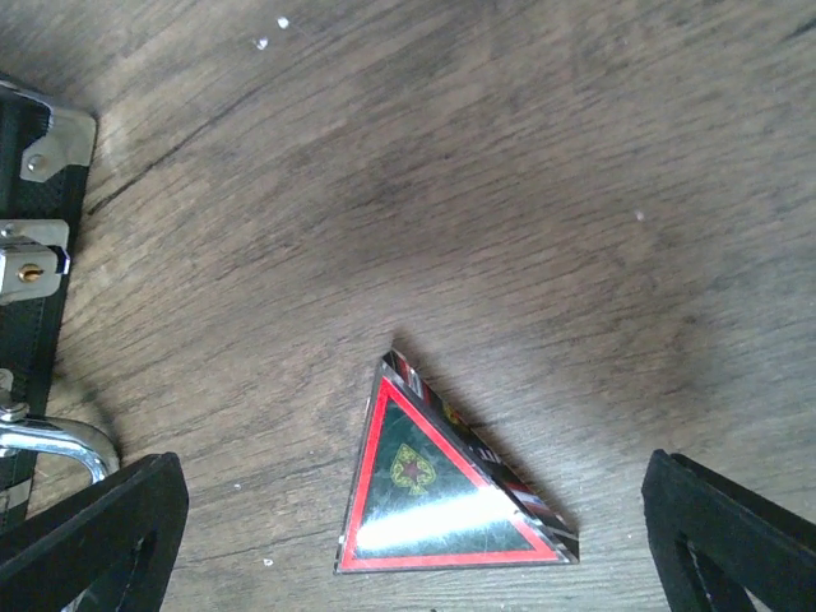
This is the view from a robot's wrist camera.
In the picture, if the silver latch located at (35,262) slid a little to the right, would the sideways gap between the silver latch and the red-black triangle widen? no
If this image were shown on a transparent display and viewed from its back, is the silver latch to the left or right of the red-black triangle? right
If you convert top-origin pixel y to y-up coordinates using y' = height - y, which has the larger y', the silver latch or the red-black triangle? the silver latch
